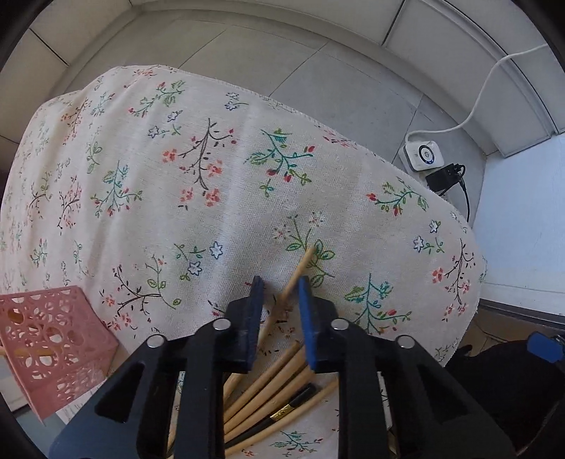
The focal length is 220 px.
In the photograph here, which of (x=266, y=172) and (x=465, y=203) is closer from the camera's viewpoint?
(x=266, y=172)

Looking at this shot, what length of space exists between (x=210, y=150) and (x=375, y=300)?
0.464 ft

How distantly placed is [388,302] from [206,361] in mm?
112

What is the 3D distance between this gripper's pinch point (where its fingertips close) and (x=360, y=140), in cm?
38.7

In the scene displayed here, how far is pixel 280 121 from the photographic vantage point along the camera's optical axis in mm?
129

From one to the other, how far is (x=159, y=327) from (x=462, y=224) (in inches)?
9.76

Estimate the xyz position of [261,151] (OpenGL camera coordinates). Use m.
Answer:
(-0.013, 0.049, -0.127)

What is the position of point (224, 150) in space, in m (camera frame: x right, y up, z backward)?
(-0.037, 0.050, -0.127)

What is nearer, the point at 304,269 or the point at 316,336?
the point at 316,336

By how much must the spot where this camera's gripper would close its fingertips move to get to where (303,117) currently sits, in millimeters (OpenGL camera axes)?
(15, 115, -9)

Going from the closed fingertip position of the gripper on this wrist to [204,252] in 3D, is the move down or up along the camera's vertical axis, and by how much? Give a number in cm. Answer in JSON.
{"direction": "up", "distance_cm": 2.2}

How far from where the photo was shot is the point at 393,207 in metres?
0.125

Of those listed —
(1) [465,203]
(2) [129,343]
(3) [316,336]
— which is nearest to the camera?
(3) [316,336]

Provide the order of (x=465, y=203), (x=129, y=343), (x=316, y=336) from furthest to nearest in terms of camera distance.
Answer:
(x=465, y=203)
(x=129, y=343)
(x=316, y=336)

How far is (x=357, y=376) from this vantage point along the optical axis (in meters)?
0.052

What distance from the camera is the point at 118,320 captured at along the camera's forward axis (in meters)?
0.120

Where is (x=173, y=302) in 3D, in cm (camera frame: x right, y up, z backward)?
(-7.0, -4.6, -12.2)

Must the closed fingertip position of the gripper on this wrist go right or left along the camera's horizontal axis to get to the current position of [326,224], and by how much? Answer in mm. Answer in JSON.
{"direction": "right", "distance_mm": 26}

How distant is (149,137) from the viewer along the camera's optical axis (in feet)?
0.422

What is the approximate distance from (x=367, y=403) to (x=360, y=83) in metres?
0.577

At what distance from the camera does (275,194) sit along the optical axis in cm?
12.5

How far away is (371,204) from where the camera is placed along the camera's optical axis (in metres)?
0.125

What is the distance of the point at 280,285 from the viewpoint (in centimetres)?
12.4

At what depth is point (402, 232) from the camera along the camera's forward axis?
12.4 cm

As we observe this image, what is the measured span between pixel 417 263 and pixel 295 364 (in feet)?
0.334

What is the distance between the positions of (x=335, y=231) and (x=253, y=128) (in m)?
0.082

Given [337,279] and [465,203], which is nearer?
[337,279]
